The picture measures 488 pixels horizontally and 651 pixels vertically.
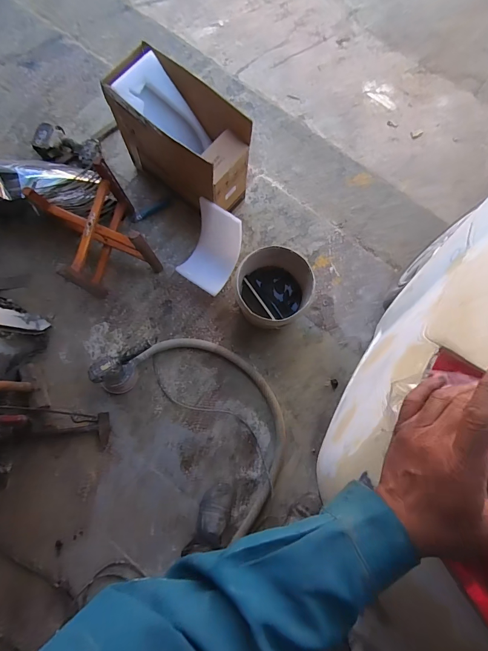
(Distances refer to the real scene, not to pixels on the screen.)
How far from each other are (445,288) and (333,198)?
912 mm

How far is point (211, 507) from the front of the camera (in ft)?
3.88

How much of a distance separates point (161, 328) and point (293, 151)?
3.174 feet

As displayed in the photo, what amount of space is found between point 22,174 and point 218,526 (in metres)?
1.42

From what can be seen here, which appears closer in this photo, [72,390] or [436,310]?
[436,310]

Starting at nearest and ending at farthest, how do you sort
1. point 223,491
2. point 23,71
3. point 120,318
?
point 223,491 → point 120,318 → point 23,71

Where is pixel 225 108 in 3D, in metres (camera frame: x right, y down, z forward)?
(-0.059, -0.689, 1.075)

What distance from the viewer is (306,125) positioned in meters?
1.53

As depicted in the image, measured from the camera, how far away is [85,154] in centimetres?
141.2

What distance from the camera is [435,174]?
5.085ft

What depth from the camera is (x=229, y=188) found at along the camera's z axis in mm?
1229

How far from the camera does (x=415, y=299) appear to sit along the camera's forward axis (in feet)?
2.65

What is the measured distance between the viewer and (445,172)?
1561 millimetres

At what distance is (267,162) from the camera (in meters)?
1.49

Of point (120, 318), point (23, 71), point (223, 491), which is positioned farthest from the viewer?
point (23, 71)

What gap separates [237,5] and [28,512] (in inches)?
100.28

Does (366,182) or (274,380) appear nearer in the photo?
(274,380)

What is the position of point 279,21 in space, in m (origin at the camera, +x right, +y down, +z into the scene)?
(0.188, -1.609, 1.795)

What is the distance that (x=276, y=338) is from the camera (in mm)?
1321

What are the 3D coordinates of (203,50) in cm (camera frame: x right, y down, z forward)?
(-18.9, -129.2, 159.0)

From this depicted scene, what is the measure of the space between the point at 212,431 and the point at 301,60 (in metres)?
1.83

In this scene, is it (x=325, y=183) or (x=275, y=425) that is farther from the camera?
(x=325, y=183)

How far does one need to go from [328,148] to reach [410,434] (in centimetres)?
149.1
